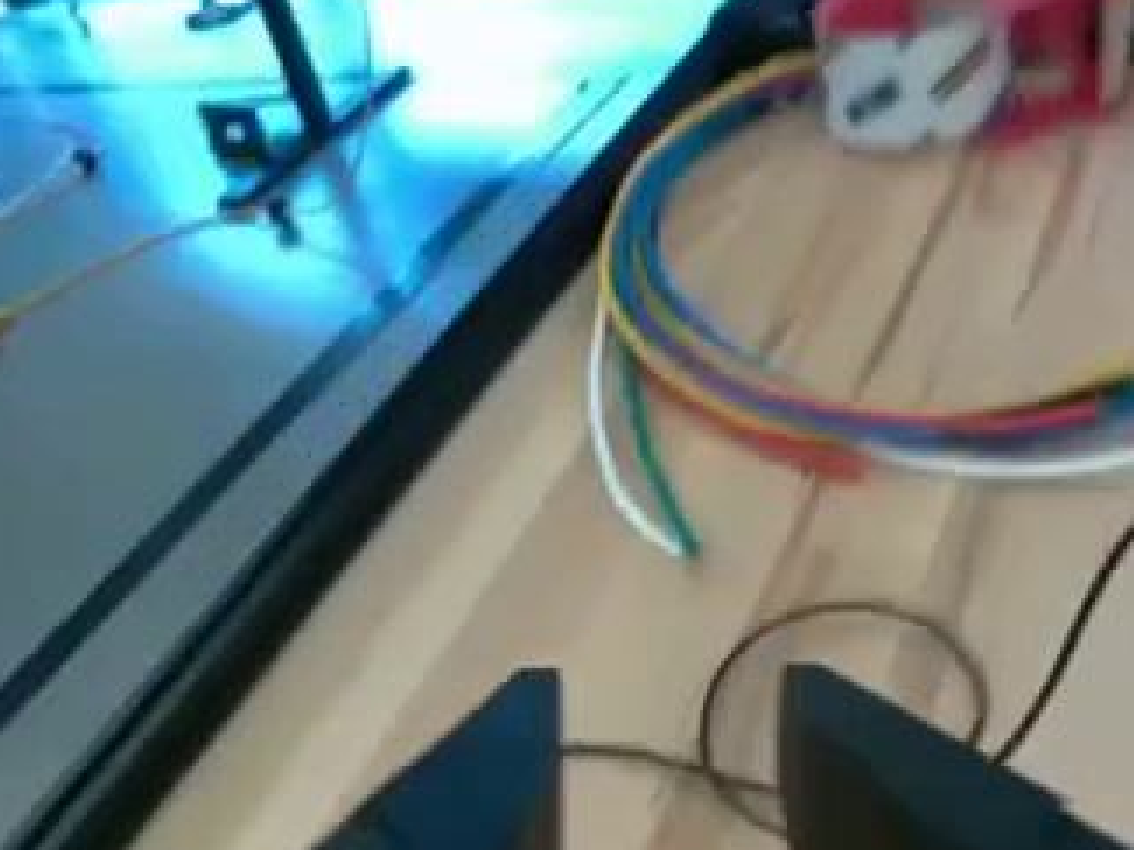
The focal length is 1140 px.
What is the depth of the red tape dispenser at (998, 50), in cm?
48.2
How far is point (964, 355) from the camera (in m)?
0.402
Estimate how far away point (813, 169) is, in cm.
52.7
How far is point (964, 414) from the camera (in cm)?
36.0
